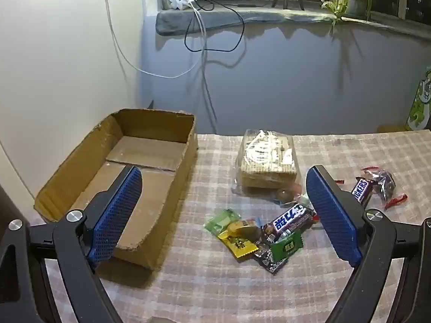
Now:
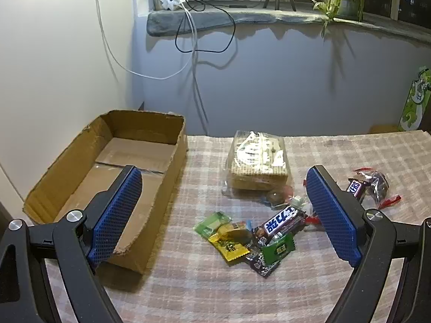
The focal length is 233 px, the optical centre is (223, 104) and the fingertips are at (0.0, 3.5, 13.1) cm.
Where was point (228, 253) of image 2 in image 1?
[237, 250]
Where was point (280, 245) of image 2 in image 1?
[289, 243]
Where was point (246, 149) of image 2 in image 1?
[256, 147]
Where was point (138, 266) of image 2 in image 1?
[149, 262]
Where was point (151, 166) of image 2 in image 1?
[162, 164]
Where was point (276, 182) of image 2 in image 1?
[285, 180]
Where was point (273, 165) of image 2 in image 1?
[283, 163]
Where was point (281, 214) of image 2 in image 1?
[290, 211]
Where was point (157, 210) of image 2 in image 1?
[168, 207]
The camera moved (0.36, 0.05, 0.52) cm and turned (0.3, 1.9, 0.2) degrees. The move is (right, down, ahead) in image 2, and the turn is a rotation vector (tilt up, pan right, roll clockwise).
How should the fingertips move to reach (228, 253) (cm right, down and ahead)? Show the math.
In image 1: (237, 250)
Lens distortion: too large to triangulate
Depth ~ 22.7 cm
Right of the camera ~ 0.6 cm
Down from the camera ~ 17.1 cm
Offset = (right, down, depth) - fingertips = (0.6, 17.1, 22.7) - (0.0, 3.5, 13.1) = (0.6, 13.6, 9.6) cm
Is that point where the fingertips would close? no
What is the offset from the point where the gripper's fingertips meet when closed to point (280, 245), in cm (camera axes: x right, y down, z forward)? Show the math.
In image 1: (289, 243)
Lens distortion: too large to triangulate
Depth ~ 22.7 cm
Right of the camera ~ 6.6 cm
Down from the camera ~ 16.4 cm
Offset = (right, down, depth) - fingertips = (6.6, 16.4, 22.7) - (0.0, 3.5, 13.1) = (6.6, 12.9, 9.6) cm
Is that point where the fingertips would close? no
